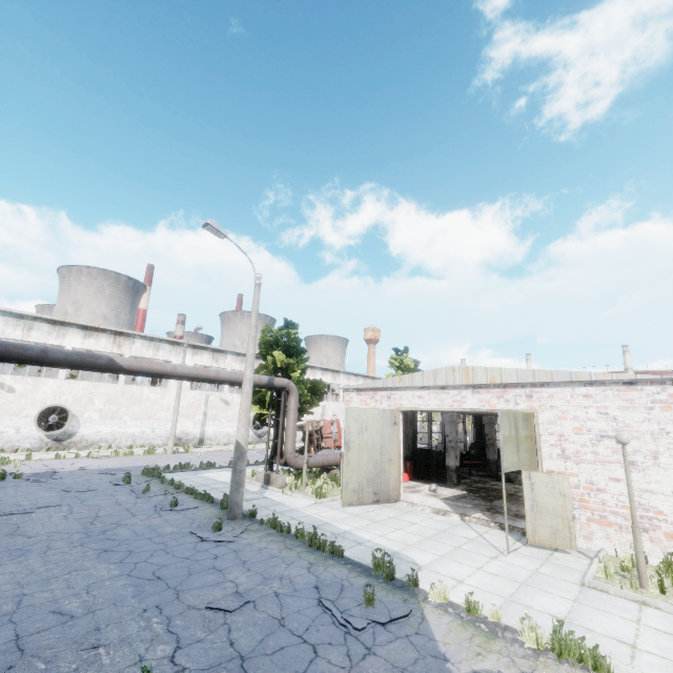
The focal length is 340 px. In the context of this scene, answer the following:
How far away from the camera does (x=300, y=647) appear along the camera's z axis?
210 inches

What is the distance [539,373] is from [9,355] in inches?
671

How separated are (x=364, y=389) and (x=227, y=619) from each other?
1189 centimetres

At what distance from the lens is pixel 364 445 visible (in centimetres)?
1433

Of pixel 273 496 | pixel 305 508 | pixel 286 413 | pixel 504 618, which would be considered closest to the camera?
pixel 504 618

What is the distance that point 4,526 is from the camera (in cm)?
994

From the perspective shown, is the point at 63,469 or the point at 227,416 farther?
the point at 227,416

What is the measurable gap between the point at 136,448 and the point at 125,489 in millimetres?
15847

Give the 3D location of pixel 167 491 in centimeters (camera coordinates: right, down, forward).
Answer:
(-748, 687, 1491)

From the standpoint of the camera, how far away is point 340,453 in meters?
21.3

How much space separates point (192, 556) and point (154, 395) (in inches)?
1017

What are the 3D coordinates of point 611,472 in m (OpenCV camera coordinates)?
(8.21, 4.07, 10.05)

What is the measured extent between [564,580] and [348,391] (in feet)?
37.1

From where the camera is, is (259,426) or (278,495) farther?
(259,426)

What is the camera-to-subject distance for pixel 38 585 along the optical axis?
6.81m

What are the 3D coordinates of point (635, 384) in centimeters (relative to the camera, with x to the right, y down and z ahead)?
(894, 143, 1005)

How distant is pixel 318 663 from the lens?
5004 mm

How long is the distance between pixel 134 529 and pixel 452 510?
11.3 metres

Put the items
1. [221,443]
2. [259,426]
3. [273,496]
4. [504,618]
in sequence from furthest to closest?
[259,426] > [221,443] > [273,496] > [504,618]

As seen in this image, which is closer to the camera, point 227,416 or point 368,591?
point 368,591

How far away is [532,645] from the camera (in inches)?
219

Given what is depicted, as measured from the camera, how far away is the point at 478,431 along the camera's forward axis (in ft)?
96.7

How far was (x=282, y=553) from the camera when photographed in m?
8.84
